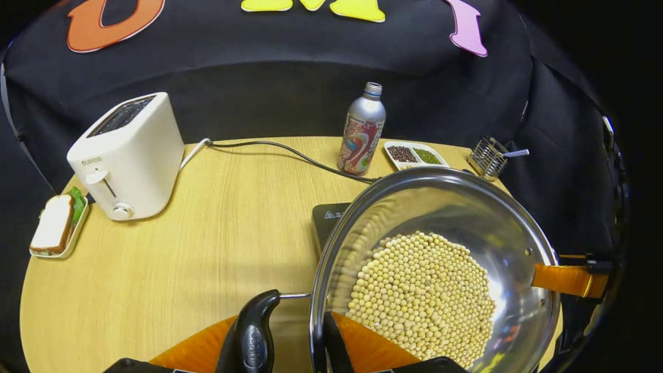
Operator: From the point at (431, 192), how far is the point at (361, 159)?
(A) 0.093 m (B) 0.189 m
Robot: (B)
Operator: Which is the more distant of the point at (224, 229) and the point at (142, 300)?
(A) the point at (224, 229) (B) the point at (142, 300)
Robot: (A)
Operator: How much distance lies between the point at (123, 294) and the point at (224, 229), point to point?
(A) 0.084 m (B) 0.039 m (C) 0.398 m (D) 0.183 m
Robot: (D)
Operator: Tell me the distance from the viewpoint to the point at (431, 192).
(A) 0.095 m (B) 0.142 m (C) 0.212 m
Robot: (C)
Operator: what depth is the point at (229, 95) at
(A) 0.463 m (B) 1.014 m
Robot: (A)
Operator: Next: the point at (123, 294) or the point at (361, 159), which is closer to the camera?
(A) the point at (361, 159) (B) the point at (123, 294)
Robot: (B)
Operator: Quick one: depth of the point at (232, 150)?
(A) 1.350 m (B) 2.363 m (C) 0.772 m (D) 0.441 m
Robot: (D)
